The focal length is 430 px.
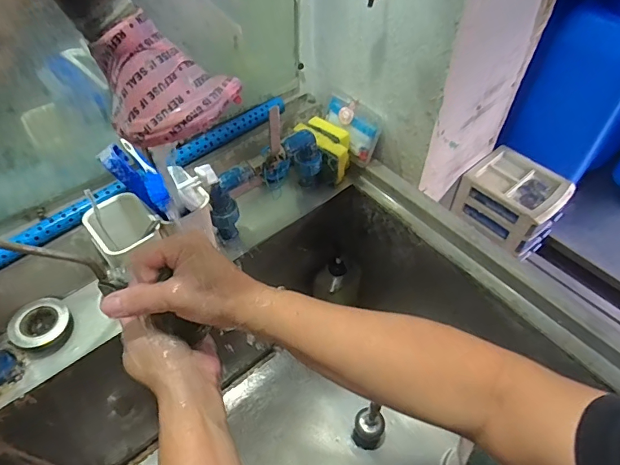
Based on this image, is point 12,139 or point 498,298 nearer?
point 12,139

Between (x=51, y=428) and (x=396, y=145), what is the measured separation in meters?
0.900

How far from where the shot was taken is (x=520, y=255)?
901 millimetres

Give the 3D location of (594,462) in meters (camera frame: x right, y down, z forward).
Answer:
(0.164, 0.132, 0.248)

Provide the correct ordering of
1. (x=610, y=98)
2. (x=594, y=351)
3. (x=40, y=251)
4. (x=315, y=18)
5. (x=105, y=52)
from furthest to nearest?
(x=610, y=98)
(x=315, y=18)
(x=594, y=351)
(x=40, y=251)
(x=105, y=52)

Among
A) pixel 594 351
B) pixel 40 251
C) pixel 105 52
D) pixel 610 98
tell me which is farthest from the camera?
pixel 610 98

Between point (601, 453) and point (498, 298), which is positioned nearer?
point (601, 453)

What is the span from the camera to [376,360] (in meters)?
0.336

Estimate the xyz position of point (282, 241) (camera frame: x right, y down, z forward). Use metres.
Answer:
(-0.046, 0.016, 0.726)

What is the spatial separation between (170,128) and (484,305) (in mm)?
557

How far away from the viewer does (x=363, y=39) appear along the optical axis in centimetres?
64.2

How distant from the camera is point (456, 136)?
70.7 cm

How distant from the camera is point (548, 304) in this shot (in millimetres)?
568

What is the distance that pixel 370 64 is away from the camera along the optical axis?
0.658 metres

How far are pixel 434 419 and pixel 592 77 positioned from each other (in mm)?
768

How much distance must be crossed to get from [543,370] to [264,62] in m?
0.595

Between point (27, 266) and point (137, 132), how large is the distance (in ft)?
1.552

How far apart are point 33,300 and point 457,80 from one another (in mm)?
646

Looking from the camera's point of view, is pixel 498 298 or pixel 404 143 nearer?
pixel 498 298

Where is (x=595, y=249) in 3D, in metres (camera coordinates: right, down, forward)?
(0.613, 0.037, 0.924)

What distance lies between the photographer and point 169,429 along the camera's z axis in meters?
0.326

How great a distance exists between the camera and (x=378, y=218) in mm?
739

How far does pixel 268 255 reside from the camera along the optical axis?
2.407 ft
